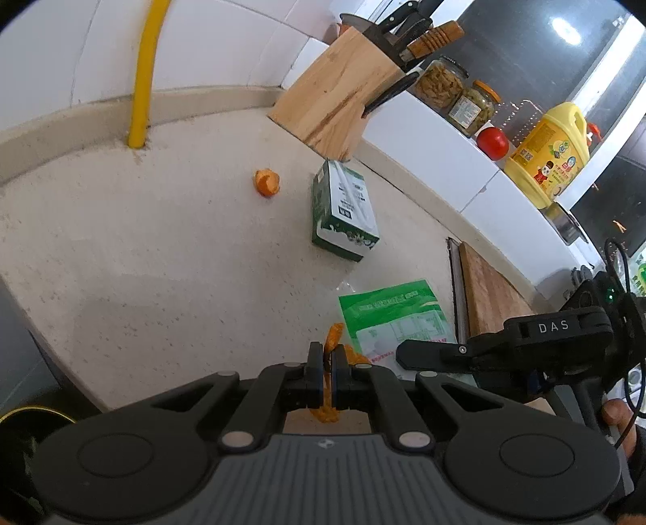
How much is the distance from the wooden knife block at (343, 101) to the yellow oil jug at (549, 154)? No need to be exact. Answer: approximately 40 centimeters
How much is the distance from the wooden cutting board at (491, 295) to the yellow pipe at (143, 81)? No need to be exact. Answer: approximately 52 centimeters
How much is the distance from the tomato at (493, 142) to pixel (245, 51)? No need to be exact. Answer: approximately 47 centimeters
